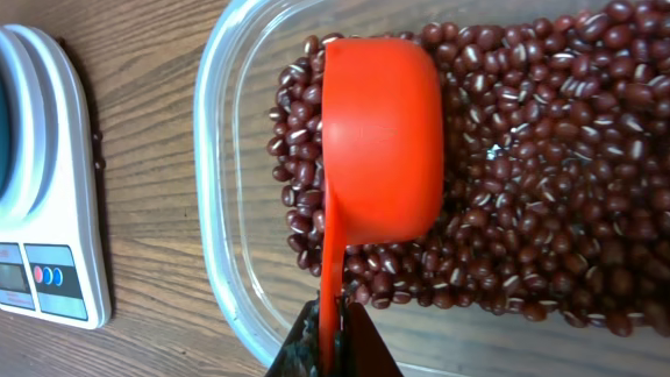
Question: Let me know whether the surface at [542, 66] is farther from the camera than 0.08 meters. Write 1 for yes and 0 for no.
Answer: 1

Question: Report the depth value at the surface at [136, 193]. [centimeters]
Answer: 25.3 centimeters

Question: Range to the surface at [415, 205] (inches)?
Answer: 4.0 inches

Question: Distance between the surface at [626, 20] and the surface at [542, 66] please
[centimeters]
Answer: 2.3 centimeters

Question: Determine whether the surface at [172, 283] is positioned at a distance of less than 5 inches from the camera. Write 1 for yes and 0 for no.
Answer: 0

